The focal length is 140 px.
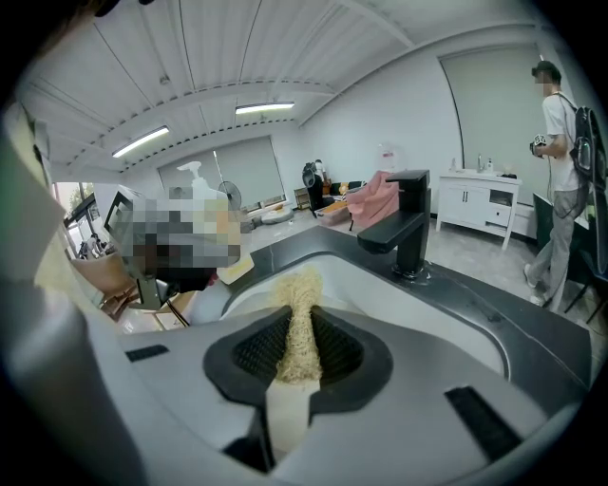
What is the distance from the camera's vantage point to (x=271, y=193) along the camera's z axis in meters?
4.504

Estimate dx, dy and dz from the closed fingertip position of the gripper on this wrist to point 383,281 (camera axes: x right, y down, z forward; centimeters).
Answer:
(16.1, 3.3, 14.5)

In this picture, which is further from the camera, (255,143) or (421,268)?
(255,143)

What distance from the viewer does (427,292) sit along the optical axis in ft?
0.615

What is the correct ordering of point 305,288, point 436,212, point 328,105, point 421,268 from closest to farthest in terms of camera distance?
point 305,288
point 421,268
point 436,212
point 328,105

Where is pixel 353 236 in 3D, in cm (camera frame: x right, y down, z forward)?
(15.7, -0.2, 43.7)

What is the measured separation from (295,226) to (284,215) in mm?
713

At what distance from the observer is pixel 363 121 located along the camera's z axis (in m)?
2.342

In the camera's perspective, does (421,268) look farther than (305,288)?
Yes

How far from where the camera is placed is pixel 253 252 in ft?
1.586

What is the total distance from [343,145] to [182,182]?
4.486 m

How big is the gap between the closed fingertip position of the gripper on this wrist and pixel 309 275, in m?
0.027

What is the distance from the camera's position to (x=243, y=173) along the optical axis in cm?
400.3

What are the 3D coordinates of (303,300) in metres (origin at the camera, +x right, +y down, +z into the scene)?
(0.000, 0.049, 0.106)

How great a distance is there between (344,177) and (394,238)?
383.9cm

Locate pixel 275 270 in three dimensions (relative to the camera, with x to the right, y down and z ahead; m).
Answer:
(-0.074, 0.085, 0.366)

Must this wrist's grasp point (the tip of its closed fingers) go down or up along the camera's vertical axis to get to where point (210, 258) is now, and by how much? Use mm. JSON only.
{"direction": "up", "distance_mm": 31}

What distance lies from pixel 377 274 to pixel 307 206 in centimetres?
456.0

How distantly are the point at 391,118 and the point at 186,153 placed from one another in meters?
5.113

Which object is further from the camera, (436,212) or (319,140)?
(319,140)

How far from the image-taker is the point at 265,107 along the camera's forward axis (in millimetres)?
2232

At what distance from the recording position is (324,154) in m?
3.779

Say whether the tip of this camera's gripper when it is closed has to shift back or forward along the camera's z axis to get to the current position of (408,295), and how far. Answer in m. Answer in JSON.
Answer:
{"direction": "forward", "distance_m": 0.099}

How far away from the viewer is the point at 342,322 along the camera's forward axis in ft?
0.266

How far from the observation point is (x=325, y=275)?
388 mm

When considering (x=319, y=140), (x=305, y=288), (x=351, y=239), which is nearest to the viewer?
(x=305, y=288)

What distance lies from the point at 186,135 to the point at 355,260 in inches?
188.81
